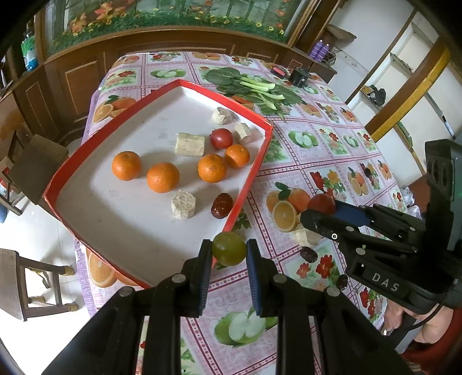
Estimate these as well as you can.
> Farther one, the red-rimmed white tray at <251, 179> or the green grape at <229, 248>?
The red-rimmed white tray
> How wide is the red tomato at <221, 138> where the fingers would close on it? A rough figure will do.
Approx. 32mm
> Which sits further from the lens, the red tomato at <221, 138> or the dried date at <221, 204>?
The red tomato
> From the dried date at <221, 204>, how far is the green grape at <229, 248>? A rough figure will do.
Approx. 90mm
